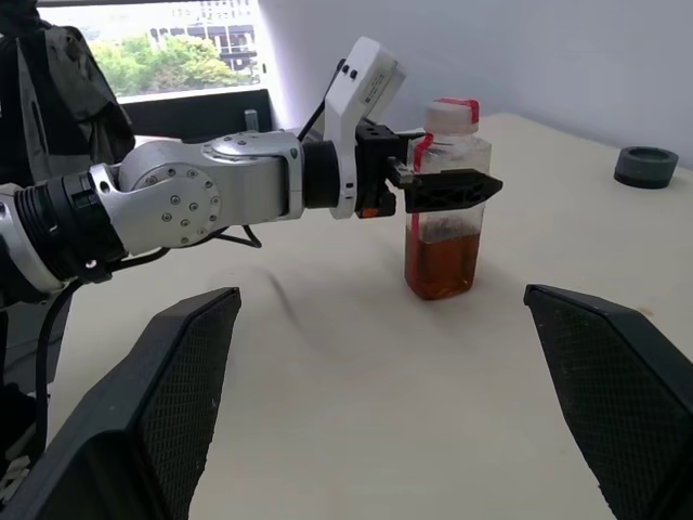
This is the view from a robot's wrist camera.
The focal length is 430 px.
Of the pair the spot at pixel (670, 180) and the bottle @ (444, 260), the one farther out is the spot at pixel (670, 180).
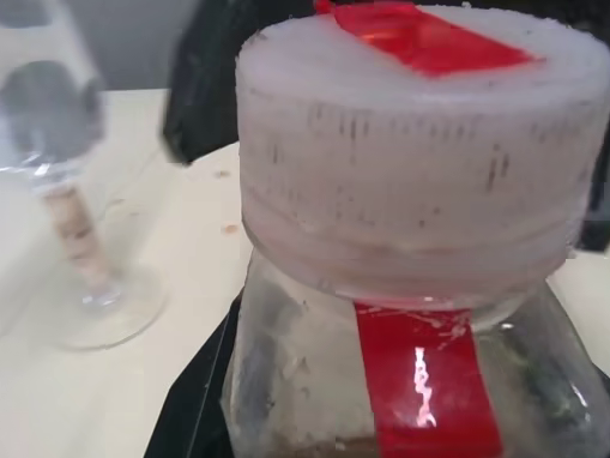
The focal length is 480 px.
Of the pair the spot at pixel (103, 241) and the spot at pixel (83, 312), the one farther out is the spot at pixel (103, 241).
